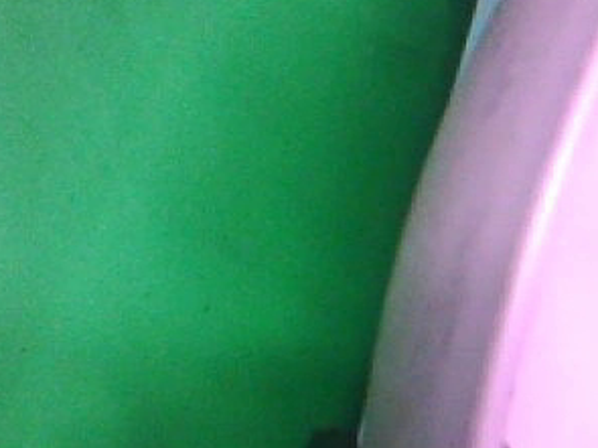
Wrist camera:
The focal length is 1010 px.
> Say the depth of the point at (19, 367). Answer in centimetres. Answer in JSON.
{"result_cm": 18.5}
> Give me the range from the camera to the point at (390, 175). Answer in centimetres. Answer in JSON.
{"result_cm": 22.5}
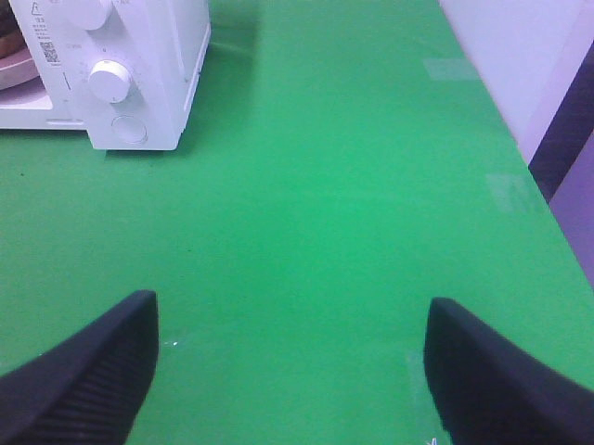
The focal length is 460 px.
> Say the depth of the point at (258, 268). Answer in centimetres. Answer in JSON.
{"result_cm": 42.2}
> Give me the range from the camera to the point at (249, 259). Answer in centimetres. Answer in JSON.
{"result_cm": 43.0}
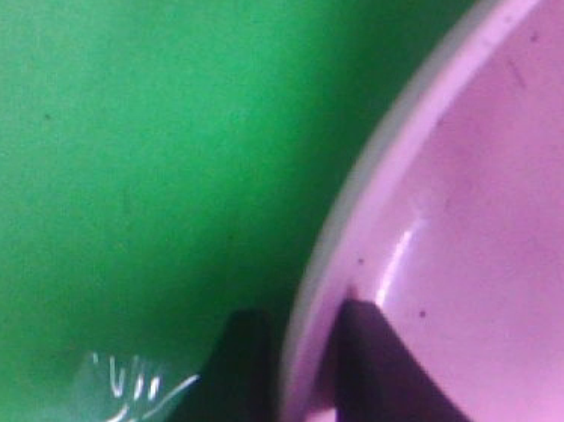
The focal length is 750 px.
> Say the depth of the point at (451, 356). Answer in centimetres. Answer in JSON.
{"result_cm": 12.1}
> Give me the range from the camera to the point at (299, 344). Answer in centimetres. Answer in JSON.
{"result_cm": 10.8}
